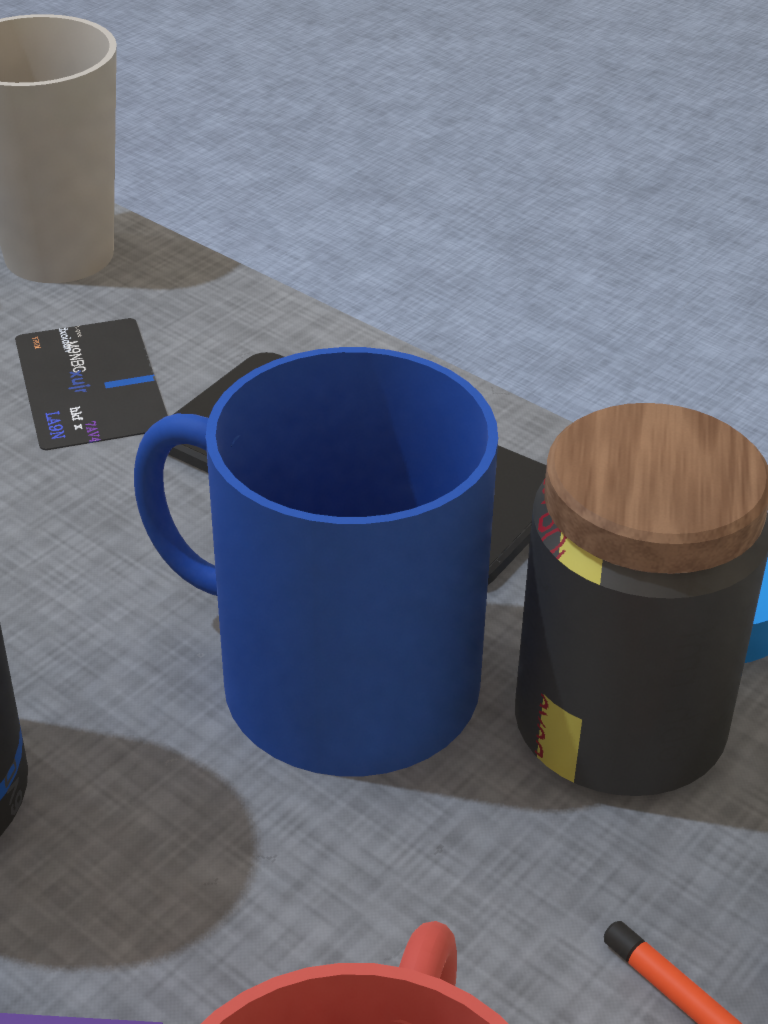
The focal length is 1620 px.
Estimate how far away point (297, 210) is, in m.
2.188
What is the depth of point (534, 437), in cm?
66.9
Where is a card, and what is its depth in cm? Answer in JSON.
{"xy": [89, 383], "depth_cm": 69.2}
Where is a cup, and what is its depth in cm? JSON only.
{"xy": [56, 146], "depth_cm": 70.3}
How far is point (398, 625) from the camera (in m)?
0.488
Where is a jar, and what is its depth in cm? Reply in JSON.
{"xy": [640, 596], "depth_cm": 46.1}
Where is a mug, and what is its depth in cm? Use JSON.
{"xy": [332, 594], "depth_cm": 47.6}
